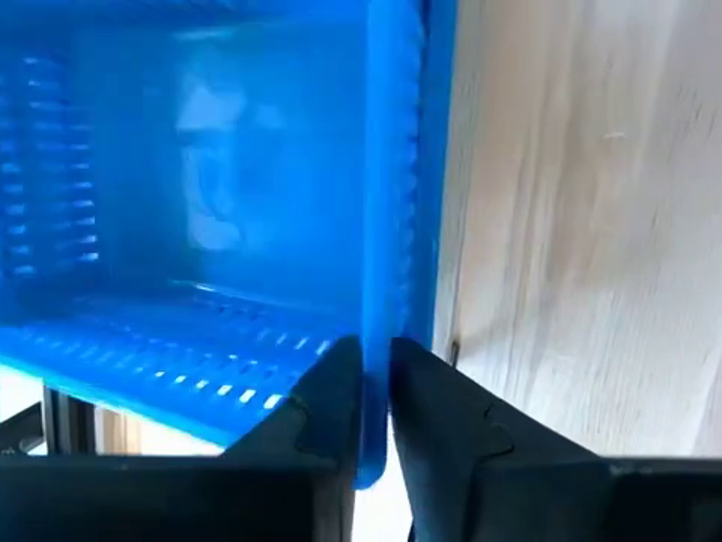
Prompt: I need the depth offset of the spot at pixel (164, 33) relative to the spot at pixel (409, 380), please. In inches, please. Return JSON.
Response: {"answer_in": 4.1}

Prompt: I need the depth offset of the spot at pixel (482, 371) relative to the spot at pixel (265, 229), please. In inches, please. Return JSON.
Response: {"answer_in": 1.4}

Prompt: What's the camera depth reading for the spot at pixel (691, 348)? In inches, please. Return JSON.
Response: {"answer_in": 8.0}

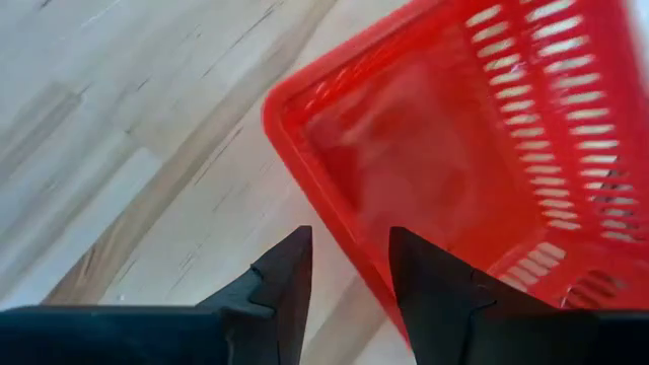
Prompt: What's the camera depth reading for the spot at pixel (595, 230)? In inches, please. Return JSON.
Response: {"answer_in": 6.1}

